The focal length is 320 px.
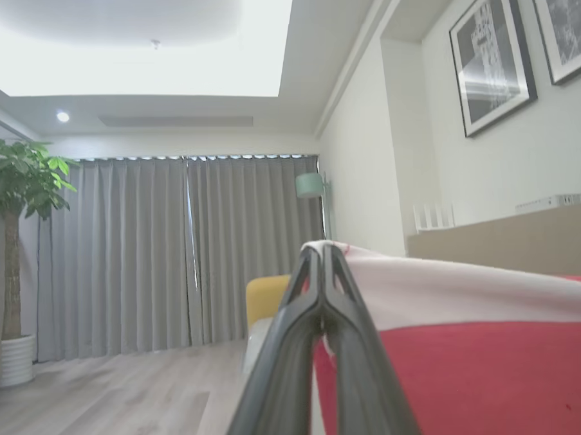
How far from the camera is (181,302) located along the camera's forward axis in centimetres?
347.6

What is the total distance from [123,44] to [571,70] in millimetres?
2686

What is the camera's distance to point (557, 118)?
1096 millimetres

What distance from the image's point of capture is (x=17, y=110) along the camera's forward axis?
3.104 meters

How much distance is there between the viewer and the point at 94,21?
216.4 centimetres

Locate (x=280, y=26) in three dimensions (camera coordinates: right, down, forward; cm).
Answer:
(-6.9, -132.9, 221.5)

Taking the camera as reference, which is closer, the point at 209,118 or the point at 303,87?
the point at 303,87

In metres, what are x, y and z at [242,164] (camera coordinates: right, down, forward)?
(-0.567, -0.635, 3.843)

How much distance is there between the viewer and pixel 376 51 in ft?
6.702

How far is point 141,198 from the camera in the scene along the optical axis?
361.7 centimetres

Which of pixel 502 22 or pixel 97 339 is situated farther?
pixel 97 339

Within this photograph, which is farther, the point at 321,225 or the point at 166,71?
the point at 321,225

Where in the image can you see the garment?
(518, 367)

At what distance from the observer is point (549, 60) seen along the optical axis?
1.092m

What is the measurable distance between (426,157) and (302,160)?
220.2 centimetres

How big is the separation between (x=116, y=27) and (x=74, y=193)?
6.668 ft

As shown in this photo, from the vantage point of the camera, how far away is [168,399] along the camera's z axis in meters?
1.998

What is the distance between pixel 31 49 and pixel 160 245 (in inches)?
78.00
